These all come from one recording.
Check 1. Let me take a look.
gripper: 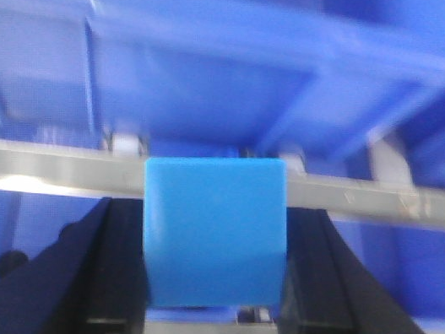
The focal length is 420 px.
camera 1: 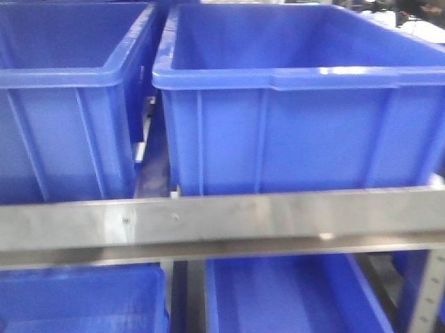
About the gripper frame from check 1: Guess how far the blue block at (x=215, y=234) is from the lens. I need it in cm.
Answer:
9.7
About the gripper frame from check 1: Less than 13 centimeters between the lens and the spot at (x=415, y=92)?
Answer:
no
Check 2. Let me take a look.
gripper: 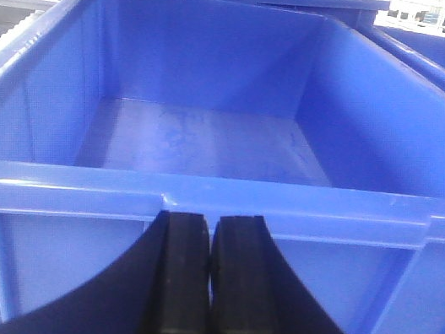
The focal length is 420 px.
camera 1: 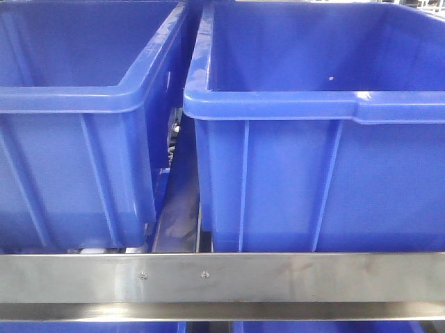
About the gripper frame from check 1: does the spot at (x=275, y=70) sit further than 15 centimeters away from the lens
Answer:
yes
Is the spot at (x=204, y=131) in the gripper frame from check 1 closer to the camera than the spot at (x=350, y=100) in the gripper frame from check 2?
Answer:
yes
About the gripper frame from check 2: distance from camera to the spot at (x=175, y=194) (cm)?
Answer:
18.2
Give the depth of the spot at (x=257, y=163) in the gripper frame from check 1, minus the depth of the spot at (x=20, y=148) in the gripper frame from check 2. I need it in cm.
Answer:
-19.0
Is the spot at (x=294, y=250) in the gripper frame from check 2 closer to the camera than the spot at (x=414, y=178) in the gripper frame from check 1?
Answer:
yes
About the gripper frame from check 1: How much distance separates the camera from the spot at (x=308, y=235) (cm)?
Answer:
10.3
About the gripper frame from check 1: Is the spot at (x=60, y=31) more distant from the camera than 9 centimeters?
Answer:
yes
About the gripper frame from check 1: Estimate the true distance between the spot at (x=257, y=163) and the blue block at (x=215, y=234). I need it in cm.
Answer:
1.9
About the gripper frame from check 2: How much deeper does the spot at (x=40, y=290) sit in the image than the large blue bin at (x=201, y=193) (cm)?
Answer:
3.0
